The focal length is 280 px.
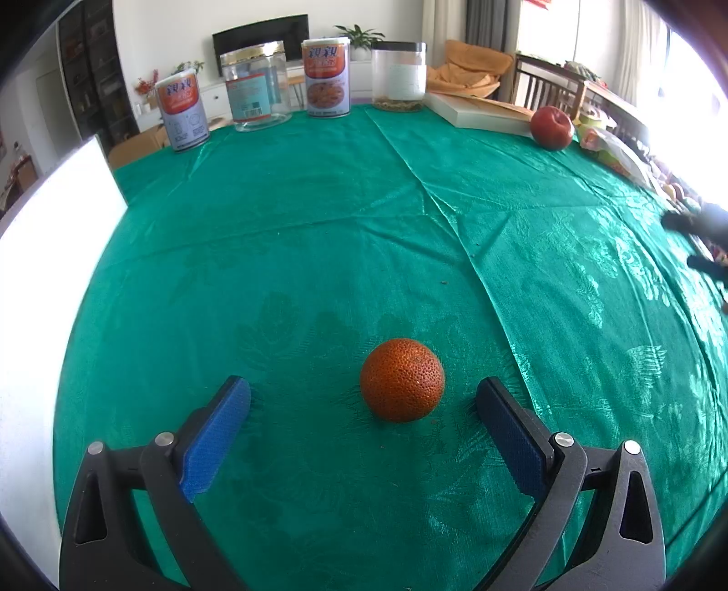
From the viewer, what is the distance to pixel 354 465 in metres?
0.094

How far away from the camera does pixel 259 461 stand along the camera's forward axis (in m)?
0.094

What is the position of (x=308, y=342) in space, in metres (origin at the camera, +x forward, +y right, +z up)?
(0.127, -0.024, -0.019)

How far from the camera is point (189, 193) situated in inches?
8.60

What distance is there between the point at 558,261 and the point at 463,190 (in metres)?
0.094

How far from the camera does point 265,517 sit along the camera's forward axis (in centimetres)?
8.0

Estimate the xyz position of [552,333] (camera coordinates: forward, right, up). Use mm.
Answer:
(126, 104, -17)

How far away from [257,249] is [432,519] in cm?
17.0

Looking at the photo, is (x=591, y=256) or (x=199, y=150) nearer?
(x=591, y=256)

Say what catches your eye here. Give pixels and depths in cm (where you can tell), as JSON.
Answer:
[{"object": "black-lidded jar", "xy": [399, 75], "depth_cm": 30.2}, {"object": "red apple", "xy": [551, 127], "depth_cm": 25.9}, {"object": "rough-skinned orange", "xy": [401, 379], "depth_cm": 8.9}, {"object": "clear jar", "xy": [259, 91]}, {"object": "green tablecloth", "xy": [318, 237], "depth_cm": 17.0}, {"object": "white panel", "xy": [46, 272]}]

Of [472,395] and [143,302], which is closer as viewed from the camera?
[472,395]

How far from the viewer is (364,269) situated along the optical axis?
15.3 cm

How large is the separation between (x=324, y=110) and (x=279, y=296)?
309 mm

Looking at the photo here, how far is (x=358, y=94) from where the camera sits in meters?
2.073

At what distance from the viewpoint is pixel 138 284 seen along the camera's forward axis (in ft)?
0.497

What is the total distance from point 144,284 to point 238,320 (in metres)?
0.090

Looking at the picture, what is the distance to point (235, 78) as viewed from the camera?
252 mm

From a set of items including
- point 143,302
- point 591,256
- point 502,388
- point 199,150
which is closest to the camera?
point 502,388
